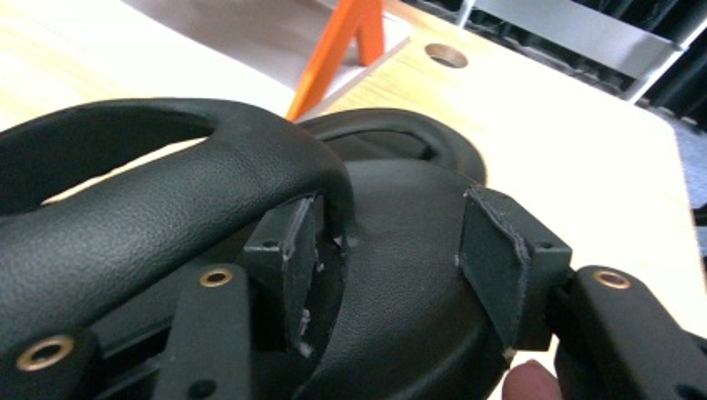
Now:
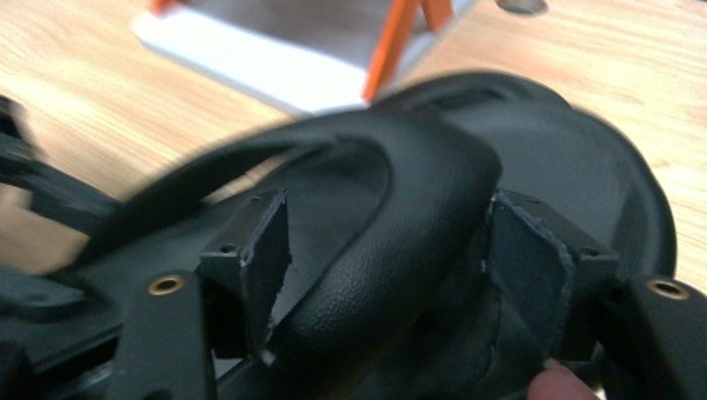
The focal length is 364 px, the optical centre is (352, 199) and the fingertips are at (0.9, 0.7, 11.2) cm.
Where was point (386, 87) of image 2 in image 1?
[310, 111]
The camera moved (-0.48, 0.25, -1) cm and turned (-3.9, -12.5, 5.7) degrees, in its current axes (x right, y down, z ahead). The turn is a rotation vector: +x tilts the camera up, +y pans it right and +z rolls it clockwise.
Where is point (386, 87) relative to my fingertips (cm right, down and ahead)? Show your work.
Same point in image 1: (310, 111)
Lens distortion: small
With the camera's turn undone = (310, 111) rotated by (3.9, 12.5, -5.7) degrees = (380, 85)
Parallax in x = 380 - 386 = -6 px, too small to triangulate
Estimated depth ≈ 27.3 cm
Right of the camera = (x - centre x) * depth / focal length = (386 - 352) * 27.3 / 364 = 2.6 cm
Down from the camera = (y - centre y) * depth / focal length = (87 - 199) * 27.3 / 364 = -8.4 cm
Offset = (right, down, depth) - fingertips = (2.6, -8.4, 27.3) - (0.9, 0.7, 11.2) = (1.7, -9.1, 16.1) cm
Between the fingers? no
